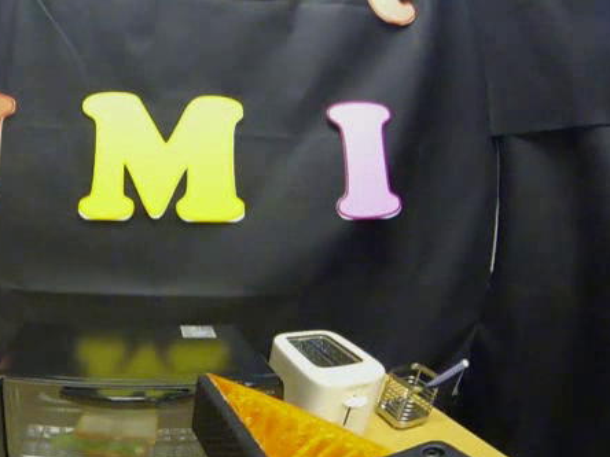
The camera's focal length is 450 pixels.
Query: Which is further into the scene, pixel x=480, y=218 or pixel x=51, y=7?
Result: Pixel x=480, y=218.
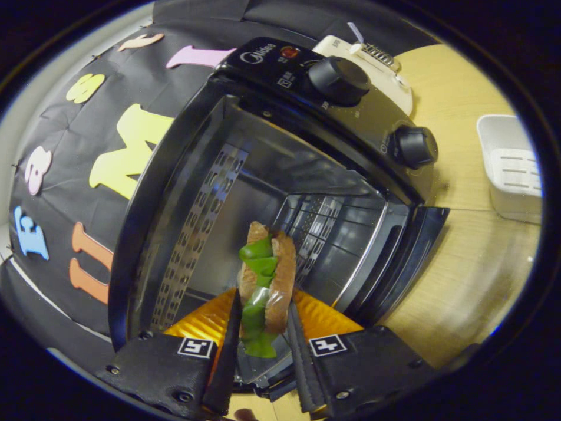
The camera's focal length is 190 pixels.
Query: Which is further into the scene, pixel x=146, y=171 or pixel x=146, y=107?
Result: Pixel x=146, y=107.
